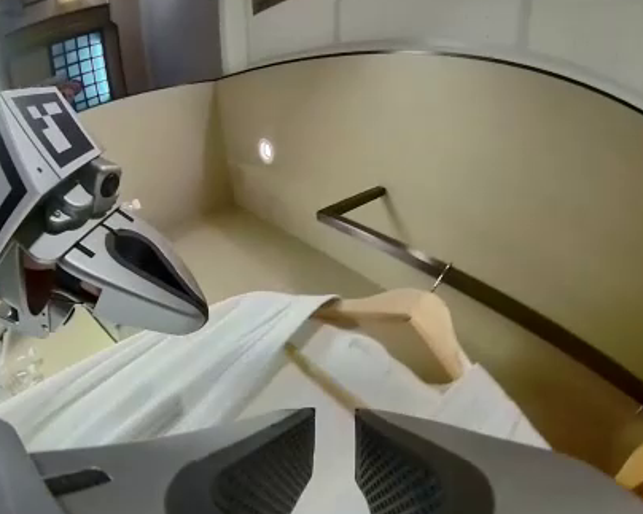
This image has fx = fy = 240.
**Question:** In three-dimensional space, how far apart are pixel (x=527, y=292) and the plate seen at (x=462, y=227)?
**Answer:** I don't see the plate anywhere in the frame.

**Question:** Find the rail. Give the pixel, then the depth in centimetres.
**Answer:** (x=532, y=322), 22.8 centimeters

